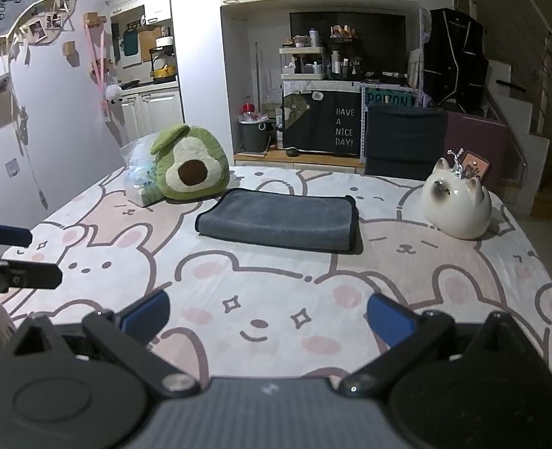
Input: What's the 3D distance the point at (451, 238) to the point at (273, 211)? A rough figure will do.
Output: Approx. 0.37 m
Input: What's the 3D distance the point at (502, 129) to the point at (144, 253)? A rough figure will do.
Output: Approx. 2.13 m
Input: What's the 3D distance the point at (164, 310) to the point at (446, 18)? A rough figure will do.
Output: Approx. 2.25 m
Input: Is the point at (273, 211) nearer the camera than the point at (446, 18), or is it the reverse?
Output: The point at (273, 211)
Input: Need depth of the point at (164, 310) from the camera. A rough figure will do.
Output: Approx. 0.12 m
